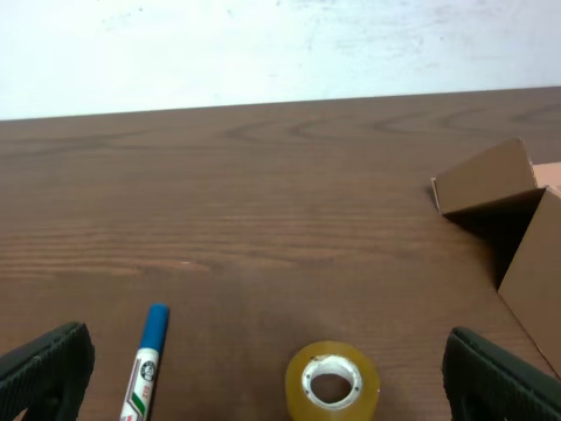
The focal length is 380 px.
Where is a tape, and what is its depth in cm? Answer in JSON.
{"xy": [327, 357], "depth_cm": 23.8}
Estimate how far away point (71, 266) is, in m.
0.344
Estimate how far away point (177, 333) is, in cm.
28.1
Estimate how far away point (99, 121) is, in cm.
59.1
